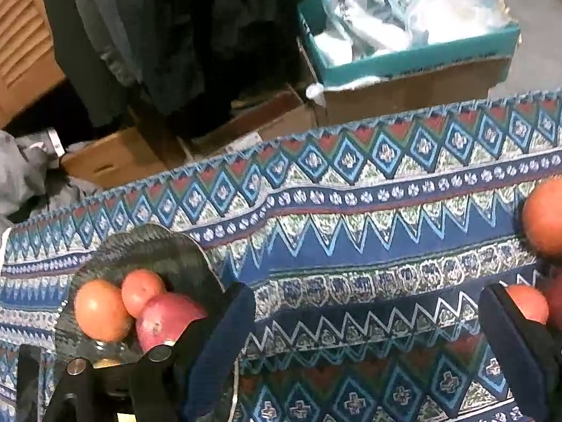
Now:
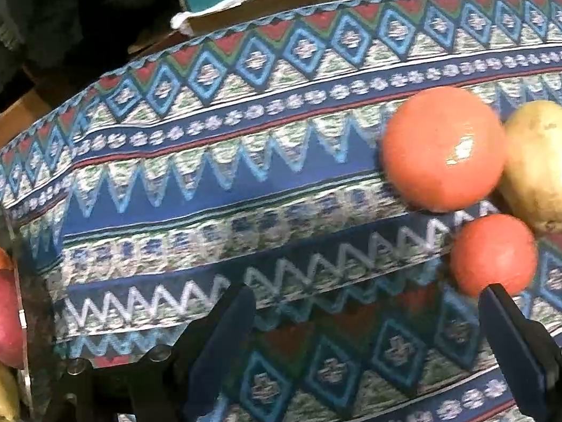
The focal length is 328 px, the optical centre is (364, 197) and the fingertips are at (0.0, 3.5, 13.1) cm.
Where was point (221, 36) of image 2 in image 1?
[392, 122]
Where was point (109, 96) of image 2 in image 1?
[298, 158]
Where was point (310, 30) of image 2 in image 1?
[461, 125]
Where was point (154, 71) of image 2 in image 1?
[336, 143]
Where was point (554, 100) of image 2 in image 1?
out of view
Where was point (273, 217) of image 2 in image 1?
[452, 264]
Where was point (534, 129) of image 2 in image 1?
out of view
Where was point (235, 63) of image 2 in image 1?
[408, 147]
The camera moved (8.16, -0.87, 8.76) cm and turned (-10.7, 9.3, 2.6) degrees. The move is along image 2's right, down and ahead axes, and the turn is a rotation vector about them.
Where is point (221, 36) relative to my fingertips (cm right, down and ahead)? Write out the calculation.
Match in image 1: (392, 122)
Lens distortion: too large to triangulate
Depth by eye ≈ 21.0 cm
Right of the camera ≈ -10.9 cm
Down from the camera ≈ -12.2 cm
Offset = (right, down, depth) - fingertips = (-10.9, -12.2, 21.0) - (0.0, 3.5, 13.1) = (-10.9, -15.7, 7.9) cm
Between the fingers? no
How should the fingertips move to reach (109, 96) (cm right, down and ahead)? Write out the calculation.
Match in image 1: (298, 158)
Lens distortion: too large to triangulate
Depth by eye ≈ 18.1 cm
Right of the camera ≈ -19.1 cm
Down from the camera ≈ -7.5 cm
Offset = (right, down, depth) - fingertips = (-19.1, -7.5, 18.1) - (0.0, 3.5, 13.1) = (-19.1, -11.0, 5.0) cm
Between the fingers? no
